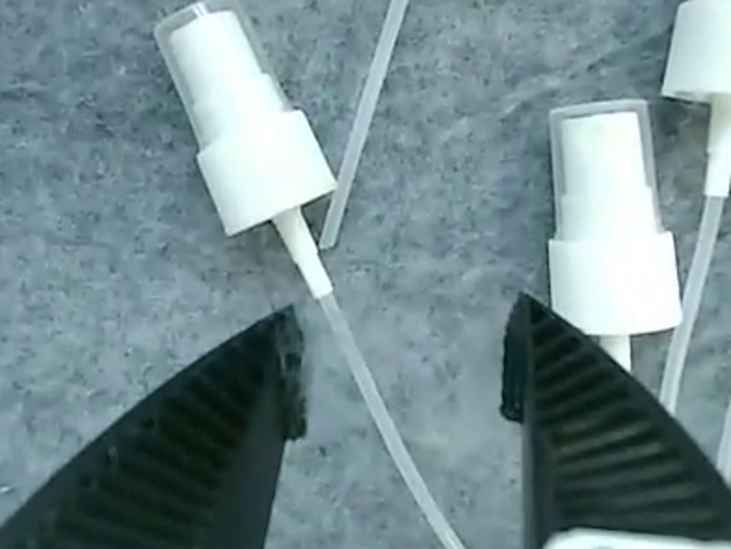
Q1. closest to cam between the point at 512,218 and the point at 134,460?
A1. the point at 134,460

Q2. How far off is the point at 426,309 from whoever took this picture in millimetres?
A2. 171 mm

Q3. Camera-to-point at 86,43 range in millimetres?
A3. 160 mm

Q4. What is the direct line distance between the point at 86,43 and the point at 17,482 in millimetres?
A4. 93 mm

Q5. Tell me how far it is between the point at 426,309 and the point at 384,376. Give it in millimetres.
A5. 16 mm

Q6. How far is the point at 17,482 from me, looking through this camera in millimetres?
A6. 179 mm

